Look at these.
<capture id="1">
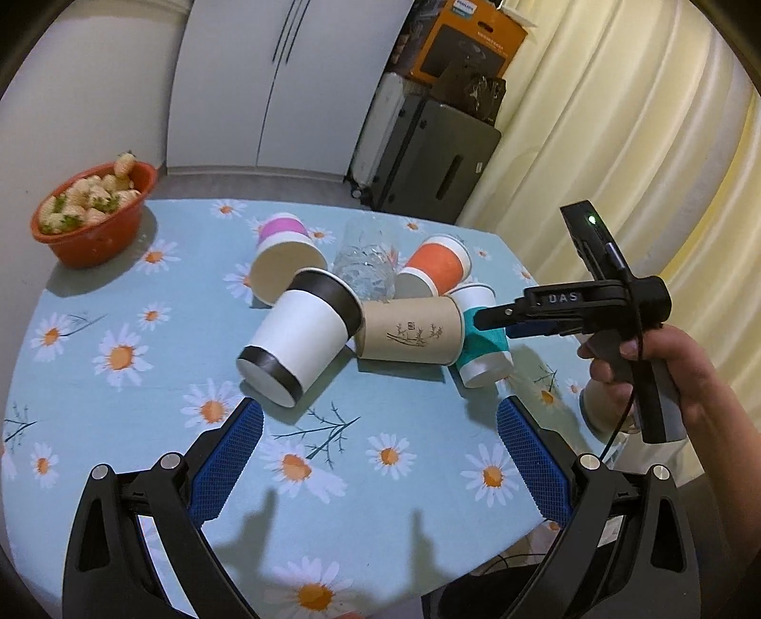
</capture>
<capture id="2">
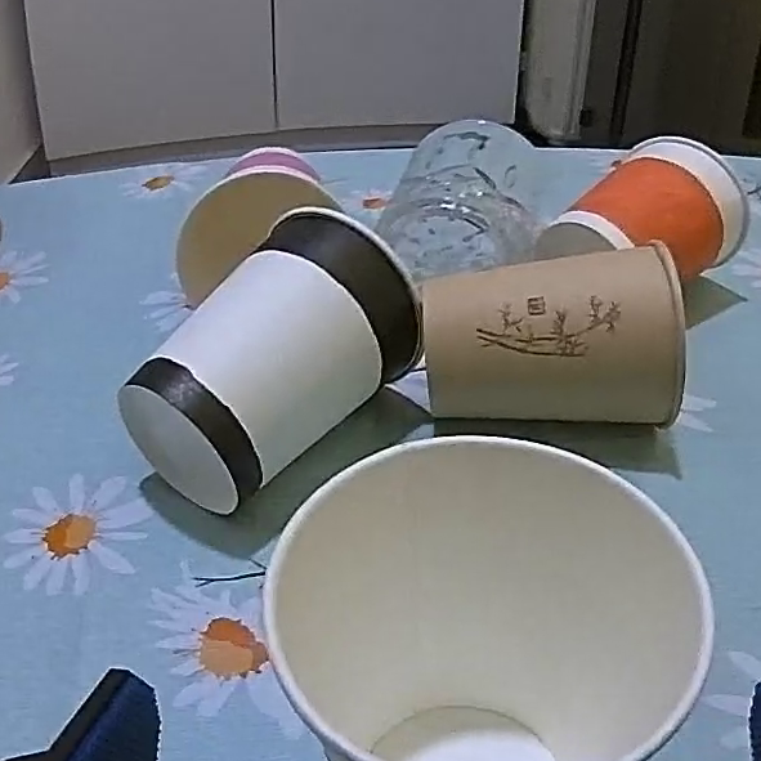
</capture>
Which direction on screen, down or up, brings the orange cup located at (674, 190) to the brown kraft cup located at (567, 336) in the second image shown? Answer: down
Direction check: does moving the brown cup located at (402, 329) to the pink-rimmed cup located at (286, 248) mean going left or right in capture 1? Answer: left
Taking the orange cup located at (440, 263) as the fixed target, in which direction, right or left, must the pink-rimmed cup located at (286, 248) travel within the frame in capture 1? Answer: right
